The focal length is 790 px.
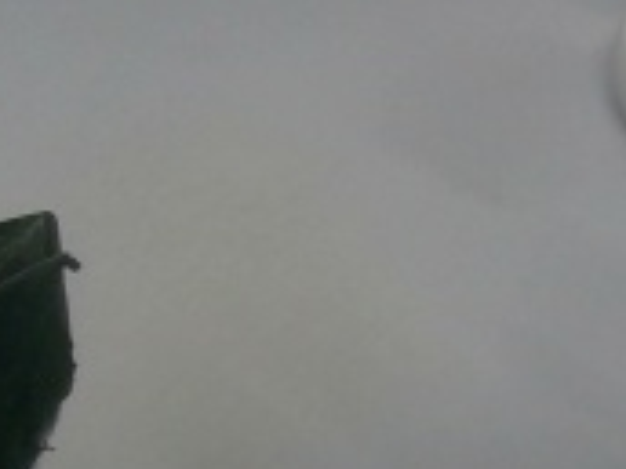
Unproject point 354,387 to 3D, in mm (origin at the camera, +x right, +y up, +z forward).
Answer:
(12, -42, 220)

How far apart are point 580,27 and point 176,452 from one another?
0.242 metres

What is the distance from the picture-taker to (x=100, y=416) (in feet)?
0.736

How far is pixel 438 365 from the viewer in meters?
0.222

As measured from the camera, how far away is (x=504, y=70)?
31.6 centimetres

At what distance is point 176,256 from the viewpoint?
264mm

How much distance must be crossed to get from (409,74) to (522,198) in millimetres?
83

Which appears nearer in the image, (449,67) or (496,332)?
(496,332)

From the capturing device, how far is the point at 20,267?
0.263 ft

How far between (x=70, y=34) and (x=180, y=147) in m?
0.108

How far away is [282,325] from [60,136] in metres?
0.135

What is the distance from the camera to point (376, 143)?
292 millimetres

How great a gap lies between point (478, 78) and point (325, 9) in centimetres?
8.9

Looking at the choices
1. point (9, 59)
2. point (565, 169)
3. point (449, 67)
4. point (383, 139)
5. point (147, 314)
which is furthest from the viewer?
point (9, 59)

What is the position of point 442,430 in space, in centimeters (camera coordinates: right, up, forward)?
(3.4, -5.1, 20.8)

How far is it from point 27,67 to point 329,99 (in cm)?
13.9

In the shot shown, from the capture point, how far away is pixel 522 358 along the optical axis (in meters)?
0.220

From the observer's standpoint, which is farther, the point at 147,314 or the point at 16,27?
the point at 16,27

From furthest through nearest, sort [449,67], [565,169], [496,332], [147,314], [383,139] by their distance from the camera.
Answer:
[449,67] > [383,139] > [565,169] > [147,314] > [496,332]

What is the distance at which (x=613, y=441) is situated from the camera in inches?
7.82

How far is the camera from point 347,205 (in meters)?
0.271

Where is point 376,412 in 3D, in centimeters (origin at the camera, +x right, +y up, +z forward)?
(1.8, -4.8, 21.4)
